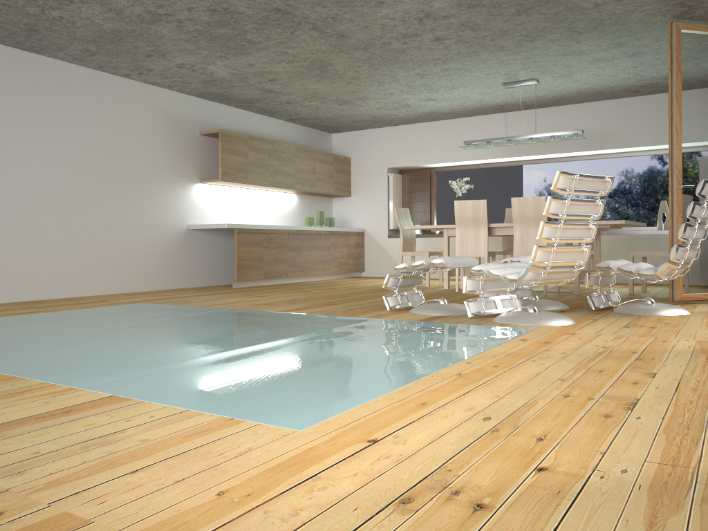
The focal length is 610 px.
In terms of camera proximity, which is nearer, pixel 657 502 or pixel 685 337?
pixel 657 502

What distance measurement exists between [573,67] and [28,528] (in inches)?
266

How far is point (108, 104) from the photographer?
679 cm

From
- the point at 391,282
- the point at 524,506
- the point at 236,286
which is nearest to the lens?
the point at 524,506

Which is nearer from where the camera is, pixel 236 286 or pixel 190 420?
pixel 190 420

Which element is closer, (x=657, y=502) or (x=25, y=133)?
(x=657, y=502)

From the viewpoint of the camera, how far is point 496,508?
1.22m

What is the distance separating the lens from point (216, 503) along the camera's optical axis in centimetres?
126

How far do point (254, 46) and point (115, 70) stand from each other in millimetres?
1807

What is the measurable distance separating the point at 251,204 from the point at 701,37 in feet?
19.0

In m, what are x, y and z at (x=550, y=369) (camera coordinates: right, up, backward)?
(0.82, -0.51, -2.57)

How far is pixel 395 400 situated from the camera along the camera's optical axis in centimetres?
208

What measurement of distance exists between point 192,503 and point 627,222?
580 cm

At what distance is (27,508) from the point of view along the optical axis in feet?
4.06

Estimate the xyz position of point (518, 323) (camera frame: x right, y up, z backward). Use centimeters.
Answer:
(107, -50, -399)

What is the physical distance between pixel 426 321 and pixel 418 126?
6.03 metres

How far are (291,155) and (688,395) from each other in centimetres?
740

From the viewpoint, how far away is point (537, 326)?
3.91m

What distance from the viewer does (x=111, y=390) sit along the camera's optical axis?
2.25m

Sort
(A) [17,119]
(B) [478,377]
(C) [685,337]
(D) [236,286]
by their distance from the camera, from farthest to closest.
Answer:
(D) [236,286] → (A) [17,119] → (C) [685,337] → (B) [478,377]

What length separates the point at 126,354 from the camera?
300cm

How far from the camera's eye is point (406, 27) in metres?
5.41

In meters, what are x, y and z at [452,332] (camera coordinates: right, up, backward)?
(0.59, -0.51, -3.65)
